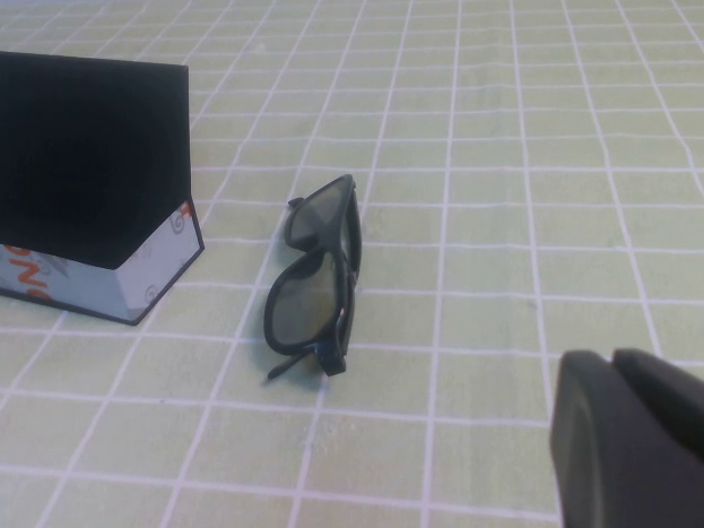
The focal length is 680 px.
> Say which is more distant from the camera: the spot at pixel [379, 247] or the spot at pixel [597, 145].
The spot at pixel [597, 145].
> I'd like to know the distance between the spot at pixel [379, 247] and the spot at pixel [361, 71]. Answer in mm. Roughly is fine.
239 mm.
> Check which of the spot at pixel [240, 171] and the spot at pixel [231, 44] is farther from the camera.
The spot at pixel [231, 44].
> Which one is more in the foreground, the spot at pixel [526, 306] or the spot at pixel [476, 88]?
The spot at pixel [526, 306].
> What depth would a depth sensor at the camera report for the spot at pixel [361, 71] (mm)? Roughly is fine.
577 mm.
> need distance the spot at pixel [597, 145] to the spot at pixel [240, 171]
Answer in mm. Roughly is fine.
239 mm.
